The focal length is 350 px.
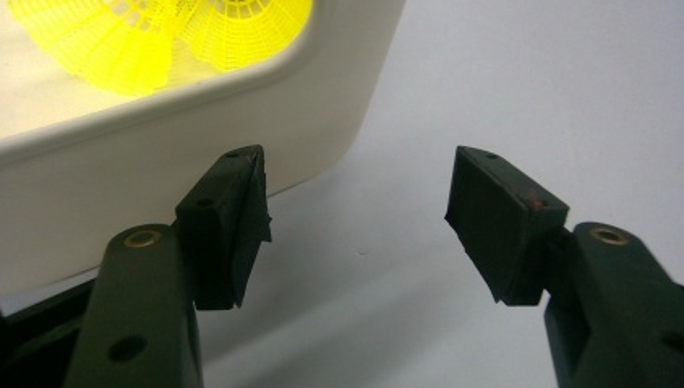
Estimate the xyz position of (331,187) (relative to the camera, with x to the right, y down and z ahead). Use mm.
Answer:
(-5, -3, 164)

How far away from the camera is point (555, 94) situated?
0.209 m

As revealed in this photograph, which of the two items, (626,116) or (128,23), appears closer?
(128,23)

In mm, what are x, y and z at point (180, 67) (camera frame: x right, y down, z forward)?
(-83, -65, 181)

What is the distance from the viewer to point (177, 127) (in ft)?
0.266

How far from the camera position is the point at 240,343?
0.435 ft

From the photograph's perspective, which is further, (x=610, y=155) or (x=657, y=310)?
(x=610, y=155)

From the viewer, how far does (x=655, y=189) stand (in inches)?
7.46

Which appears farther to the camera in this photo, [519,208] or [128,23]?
[128,23]

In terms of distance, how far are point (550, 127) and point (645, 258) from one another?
0.153 m

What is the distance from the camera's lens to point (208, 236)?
0.075 metres

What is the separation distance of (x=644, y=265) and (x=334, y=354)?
104 millimetres

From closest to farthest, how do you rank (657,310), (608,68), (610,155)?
(657,310) → (610,155) → (608,68)

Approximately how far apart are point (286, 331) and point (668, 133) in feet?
0.804

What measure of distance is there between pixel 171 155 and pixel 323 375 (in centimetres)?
9.6

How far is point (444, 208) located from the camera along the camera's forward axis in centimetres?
16.8

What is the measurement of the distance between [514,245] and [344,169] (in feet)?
0.325

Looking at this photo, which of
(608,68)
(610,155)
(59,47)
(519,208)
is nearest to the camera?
(519,208)

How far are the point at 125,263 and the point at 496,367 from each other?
0.139 m

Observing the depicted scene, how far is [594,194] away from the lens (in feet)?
0.599

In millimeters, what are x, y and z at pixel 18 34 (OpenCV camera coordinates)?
(-162, -80, 176)

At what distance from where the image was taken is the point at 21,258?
0.103 m

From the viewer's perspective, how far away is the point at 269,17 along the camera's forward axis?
7.85 inches
